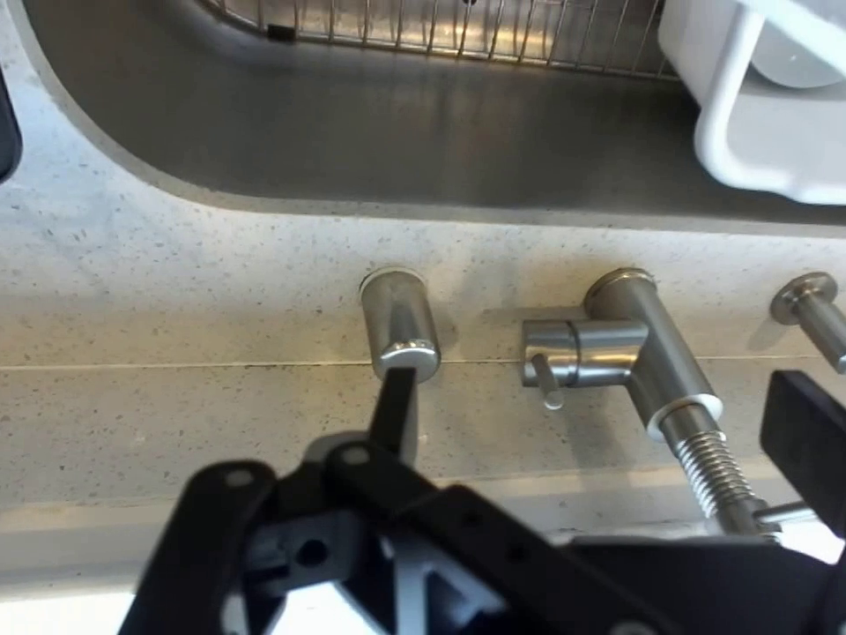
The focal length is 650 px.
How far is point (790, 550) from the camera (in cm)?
9.5
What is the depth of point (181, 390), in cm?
43.1
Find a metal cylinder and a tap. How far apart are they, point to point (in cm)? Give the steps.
Metal cylinder: at (399, 321), depth ≈ 39.6 cm
Tap: at (664, 356), depth ≈ 41.0 cm
Difference across the image ≈ 16.8 cm
Depth difference = 41.0 − 39.6 = 1.4 cm
Total distance = √(difference across the image² + depth difference²) = √(16.8² + 1.4²) = 16.9 cm
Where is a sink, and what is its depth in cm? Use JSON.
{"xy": [427, 133], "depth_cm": 47.4}
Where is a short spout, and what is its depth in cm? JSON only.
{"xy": [831, 326], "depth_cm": 48.4}
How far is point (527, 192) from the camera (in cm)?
44.0
